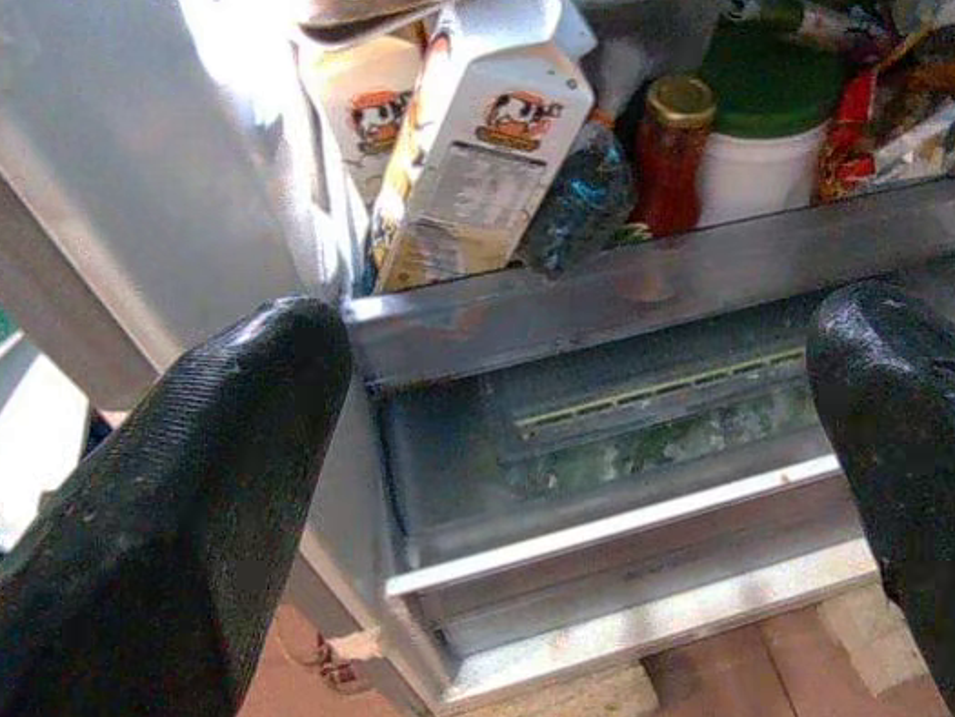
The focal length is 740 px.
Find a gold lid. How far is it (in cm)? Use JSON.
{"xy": [683, 102], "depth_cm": 39.5}
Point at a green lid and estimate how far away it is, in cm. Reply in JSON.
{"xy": [775, 88], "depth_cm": 42.0}
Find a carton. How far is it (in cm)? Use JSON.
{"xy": [501, 102], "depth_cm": 34.6}
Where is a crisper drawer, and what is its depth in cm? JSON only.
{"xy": [533, 539], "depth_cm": 45.4}
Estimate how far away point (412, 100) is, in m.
0.395
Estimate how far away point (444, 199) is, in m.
0.386
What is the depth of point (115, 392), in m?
0.221
